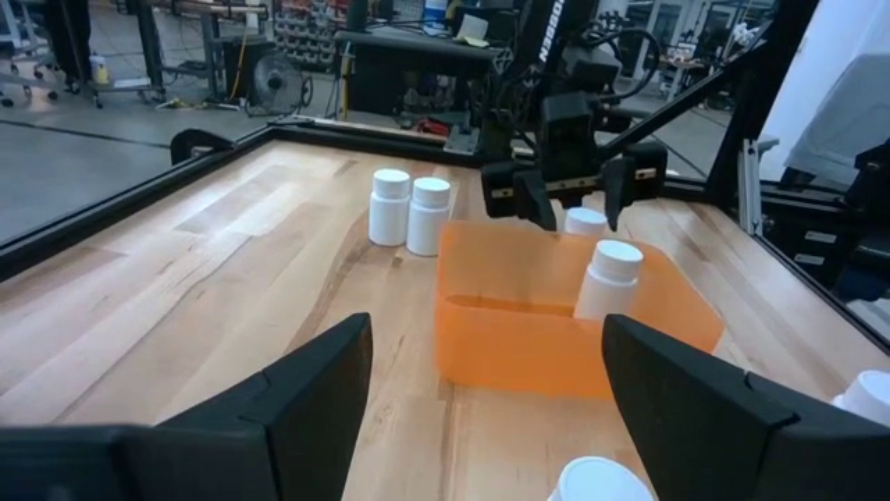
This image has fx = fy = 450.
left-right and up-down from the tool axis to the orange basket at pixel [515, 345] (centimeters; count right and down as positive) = (3.1, 9.5)
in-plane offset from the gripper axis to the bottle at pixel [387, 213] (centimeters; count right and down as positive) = (-7.1, 5.7)
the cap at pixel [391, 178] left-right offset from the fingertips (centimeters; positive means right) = -6.6
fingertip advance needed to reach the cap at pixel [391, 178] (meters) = 0.332
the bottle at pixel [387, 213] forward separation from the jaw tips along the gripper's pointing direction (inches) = 13.0
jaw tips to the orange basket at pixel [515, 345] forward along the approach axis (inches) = 5.9
